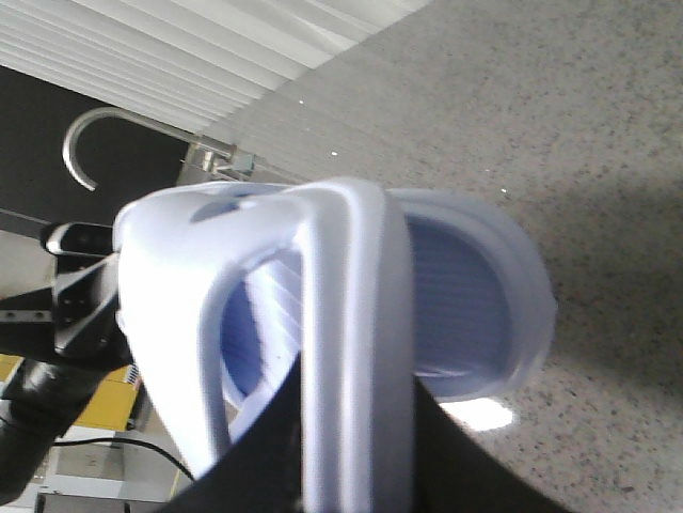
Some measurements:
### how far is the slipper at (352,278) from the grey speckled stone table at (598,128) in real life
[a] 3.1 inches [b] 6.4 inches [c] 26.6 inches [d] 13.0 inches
d

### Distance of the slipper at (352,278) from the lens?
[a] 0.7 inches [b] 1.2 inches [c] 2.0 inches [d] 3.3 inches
d

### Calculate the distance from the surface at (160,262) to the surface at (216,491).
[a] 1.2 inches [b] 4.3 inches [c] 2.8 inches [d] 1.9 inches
c

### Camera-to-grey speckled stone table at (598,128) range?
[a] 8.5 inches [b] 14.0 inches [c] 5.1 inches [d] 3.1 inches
b

